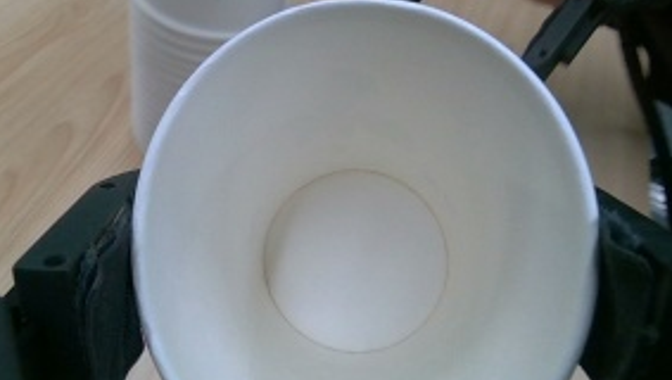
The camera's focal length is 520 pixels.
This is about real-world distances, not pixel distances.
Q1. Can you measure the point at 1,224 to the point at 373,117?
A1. 8.3 in.

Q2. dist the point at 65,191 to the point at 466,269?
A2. 8.6 in.

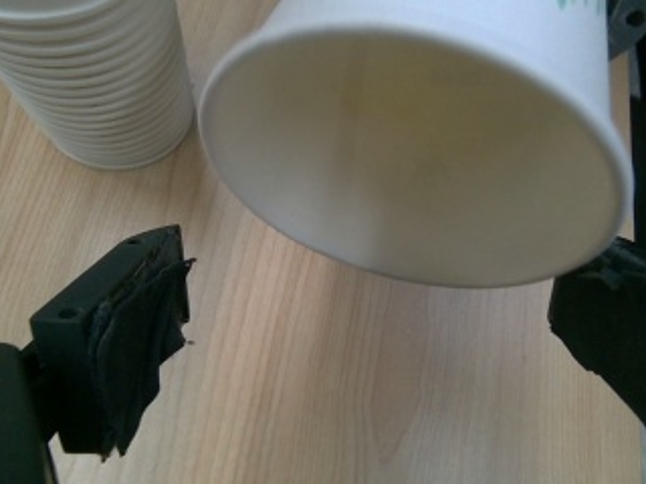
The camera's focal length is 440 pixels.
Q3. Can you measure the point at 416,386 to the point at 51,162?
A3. 7.9 in.

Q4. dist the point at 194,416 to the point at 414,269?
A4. 5.2 in.

